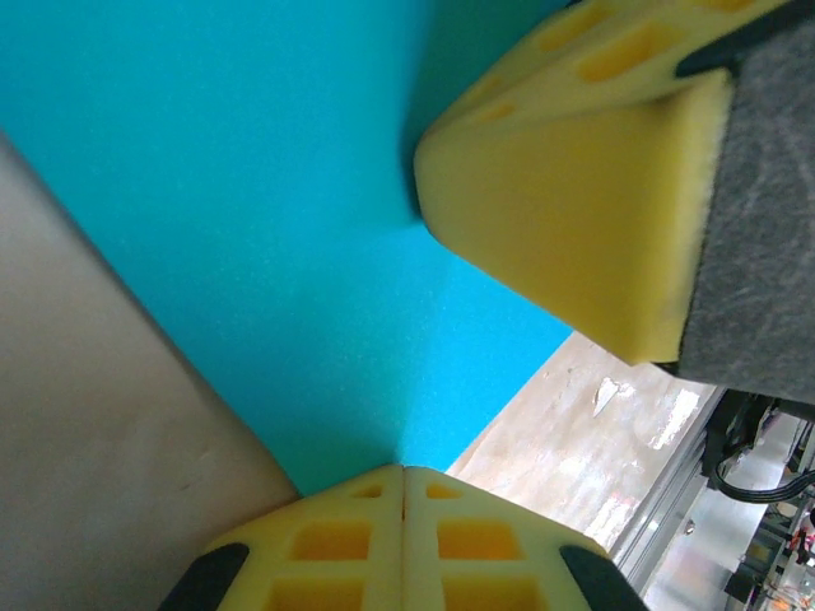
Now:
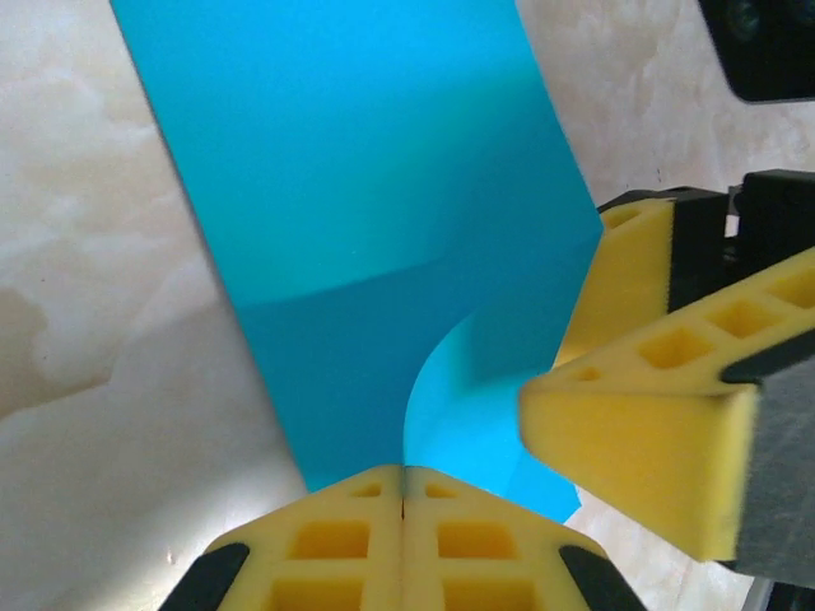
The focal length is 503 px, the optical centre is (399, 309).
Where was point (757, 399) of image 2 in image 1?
moved
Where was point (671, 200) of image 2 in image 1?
out of view
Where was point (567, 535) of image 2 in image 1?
on the gripper
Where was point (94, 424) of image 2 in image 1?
out of view
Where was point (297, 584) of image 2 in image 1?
on the gripper
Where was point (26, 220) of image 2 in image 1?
out of view
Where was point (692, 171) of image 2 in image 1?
out of view
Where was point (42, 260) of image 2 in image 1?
out of view
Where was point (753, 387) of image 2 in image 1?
moved
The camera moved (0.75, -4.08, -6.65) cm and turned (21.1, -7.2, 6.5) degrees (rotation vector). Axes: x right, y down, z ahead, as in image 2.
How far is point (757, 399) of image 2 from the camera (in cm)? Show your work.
Same point in image 1: it moved, so can't triangulate
Depth ≈ 7.1 cm
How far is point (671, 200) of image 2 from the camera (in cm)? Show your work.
Same point in image 1: out of view, so can't triangulate
Depth ≈ 13.6 cm
